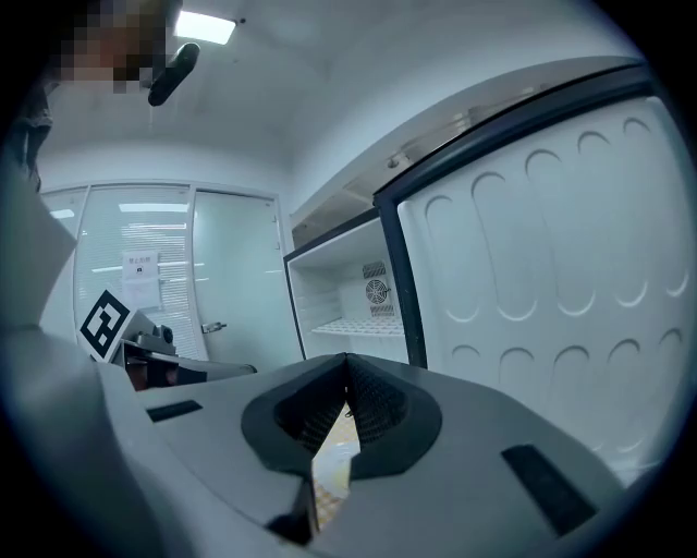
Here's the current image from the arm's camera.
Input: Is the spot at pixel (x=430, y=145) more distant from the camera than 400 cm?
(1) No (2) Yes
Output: (1) No
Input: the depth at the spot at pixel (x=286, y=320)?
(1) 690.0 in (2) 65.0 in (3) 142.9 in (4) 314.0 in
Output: (2) 65.0 in
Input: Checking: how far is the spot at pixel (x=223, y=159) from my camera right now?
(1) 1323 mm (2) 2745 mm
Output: (1) 1323 mm
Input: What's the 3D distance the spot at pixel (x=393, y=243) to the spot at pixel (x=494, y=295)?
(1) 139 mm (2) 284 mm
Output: (1) 139 mm
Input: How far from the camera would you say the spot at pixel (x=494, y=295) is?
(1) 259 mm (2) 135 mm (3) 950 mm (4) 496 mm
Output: (2) 135 mm
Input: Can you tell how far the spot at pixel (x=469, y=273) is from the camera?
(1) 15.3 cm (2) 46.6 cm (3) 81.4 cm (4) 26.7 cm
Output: (1) 15.3 cm
